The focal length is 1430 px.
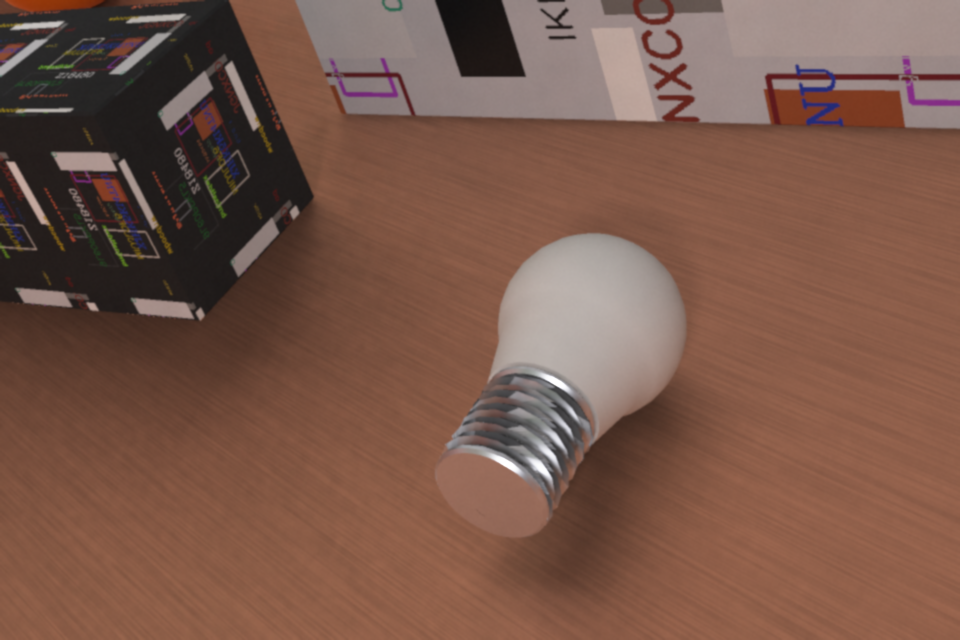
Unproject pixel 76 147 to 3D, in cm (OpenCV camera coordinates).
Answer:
(-10.9, -4.7, 38.7)

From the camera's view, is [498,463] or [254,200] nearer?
[498,463]

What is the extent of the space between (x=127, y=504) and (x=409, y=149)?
6.29 inches

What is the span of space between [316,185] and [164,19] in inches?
2.92

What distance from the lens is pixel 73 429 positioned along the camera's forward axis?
0.389 m

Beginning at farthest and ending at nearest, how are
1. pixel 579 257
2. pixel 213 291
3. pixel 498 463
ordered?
pixel 213 291
pixel 579 257
pixel 498 463

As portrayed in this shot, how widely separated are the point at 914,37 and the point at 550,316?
136mm

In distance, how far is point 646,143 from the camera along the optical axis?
419 mm

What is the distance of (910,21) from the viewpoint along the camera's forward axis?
363mm

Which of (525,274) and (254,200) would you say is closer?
(525,274)

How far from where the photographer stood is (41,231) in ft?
1.386

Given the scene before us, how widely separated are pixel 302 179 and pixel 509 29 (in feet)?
0.260

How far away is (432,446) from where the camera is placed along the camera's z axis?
33.7cm

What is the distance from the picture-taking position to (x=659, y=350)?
0.999 feet

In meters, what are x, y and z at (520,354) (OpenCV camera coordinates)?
(0.008, 0.007, 0.297)

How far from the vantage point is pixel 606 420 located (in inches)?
11.79

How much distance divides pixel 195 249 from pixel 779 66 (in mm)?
172

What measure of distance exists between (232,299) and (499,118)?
10.6 cm

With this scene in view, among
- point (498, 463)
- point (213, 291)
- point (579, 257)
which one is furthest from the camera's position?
point (213, 291)

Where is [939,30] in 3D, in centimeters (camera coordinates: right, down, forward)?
(11.6, -7.3, 36.0)

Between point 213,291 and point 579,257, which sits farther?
point 213,291

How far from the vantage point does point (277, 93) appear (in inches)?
20.78

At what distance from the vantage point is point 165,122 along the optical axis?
1.301 feet
